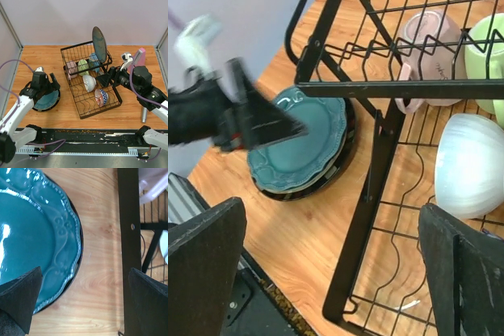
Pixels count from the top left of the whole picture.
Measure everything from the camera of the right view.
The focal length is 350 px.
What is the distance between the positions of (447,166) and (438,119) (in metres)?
0.18

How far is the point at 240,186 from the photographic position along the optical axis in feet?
2.21

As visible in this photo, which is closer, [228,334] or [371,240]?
[371,240]

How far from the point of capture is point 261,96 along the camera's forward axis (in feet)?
1.28

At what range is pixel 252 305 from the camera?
21.49 inches

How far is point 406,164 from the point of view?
50.3 cm

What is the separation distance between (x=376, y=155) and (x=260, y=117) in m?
0.17

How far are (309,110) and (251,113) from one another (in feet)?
0.77

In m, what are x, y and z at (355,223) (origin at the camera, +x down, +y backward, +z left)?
(0.075, -0.470, -0.026)

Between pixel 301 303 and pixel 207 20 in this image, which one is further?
pixel 301 303

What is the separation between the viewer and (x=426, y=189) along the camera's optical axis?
1.547 ft

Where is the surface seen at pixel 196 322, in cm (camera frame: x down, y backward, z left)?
(4.5, -10.3, 4.1)

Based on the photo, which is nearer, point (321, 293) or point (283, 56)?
point (321, 293)

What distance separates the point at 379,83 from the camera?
10.38 inches

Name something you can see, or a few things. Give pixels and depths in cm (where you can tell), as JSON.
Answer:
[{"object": "pale-green mug", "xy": [499, 54], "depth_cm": 34.8}, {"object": "white bowl", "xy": [475, 166], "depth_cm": 33.0}, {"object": "pink mug", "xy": [430, 54]}]

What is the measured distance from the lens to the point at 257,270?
0.58 metres

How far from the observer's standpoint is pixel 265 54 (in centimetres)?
82.7

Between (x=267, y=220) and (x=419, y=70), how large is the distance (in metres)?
0.36
